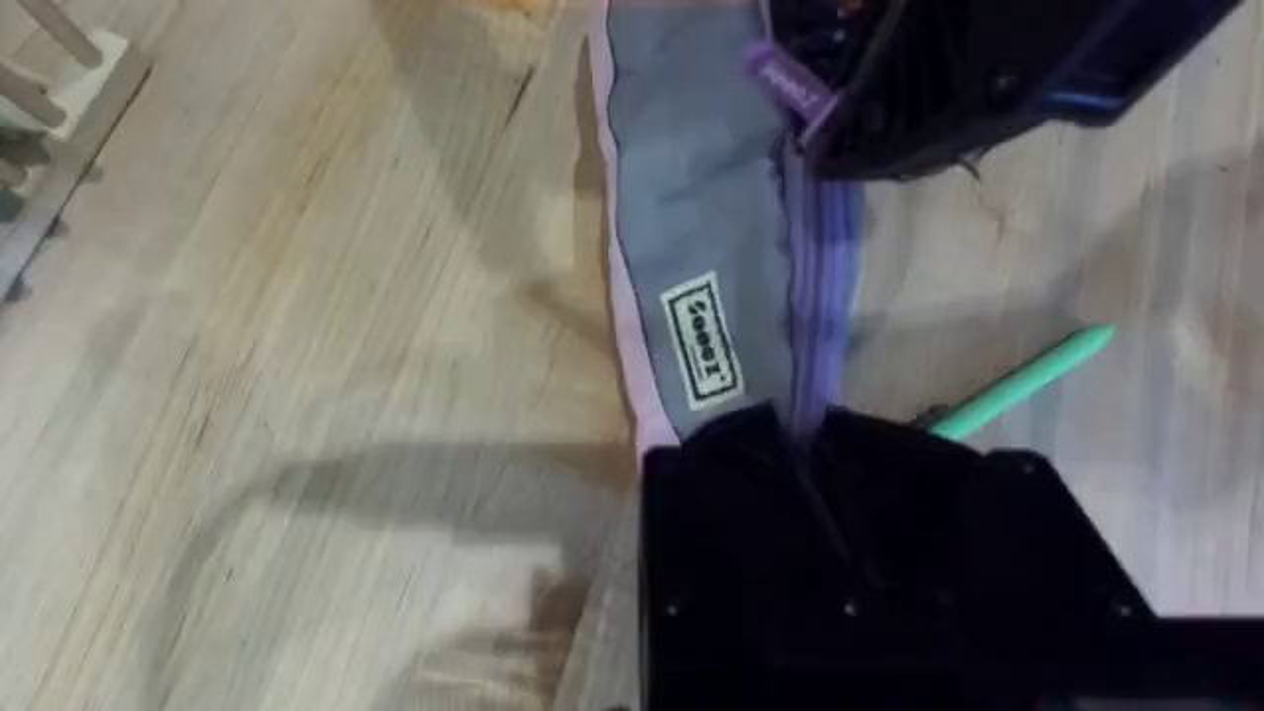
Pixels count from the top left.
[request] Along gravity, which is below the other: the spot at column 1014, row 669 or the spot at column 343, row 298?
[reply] It's the spot at column 343, row 298.
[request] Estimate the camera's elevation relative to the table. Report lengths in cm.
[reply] It's 26.5 centimeters up.
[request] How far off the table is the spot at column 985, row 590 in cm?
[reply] It's 16.5 centimeters up.
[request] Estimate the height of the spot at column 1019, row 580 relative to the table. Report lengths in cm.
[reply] It's 16.5 centimeters up.
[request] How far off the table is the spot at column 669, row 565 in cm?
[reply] It's 15.5 centimeters up.
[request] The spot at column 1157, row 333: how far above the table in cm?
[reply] Its height is 0.0 centimeters.
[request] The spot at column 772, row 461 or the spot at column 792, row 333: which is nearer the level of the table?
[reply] The spot at column 792, row 333 is lower.
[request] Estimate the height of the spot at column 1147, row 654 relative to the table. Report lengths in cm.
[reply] It's 18.2 centimeters up.
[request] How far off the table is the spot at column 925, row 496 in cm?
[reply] It's 14.6 centimeters up.
